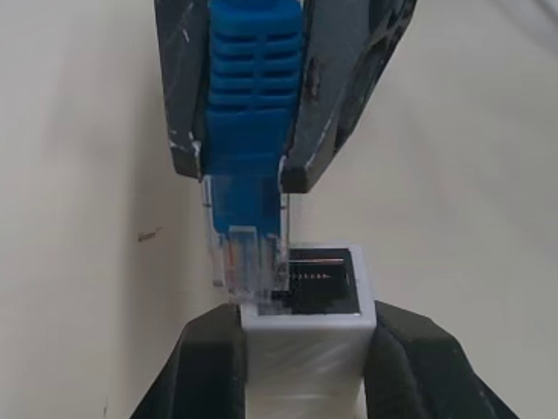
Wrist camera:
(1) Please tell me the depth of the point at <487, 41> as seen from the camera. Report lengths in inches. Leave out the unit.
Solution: 8.8
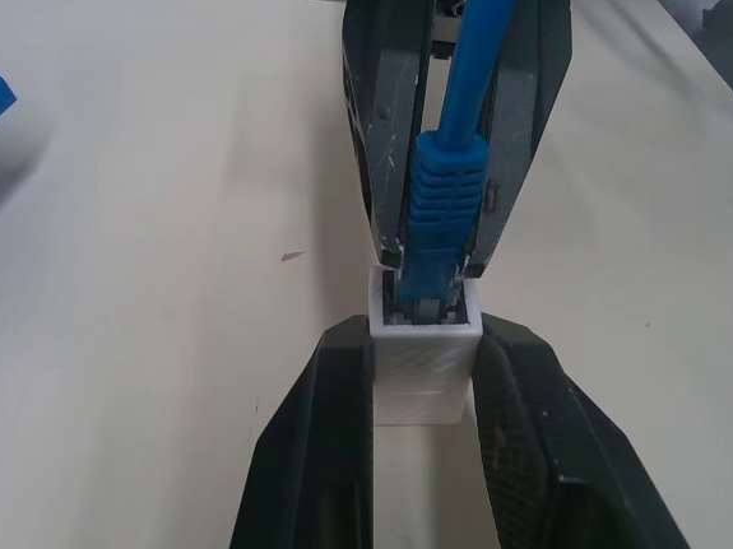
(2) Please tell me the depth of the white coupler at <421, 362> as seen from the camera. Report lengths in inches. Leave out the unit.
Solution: 3.7
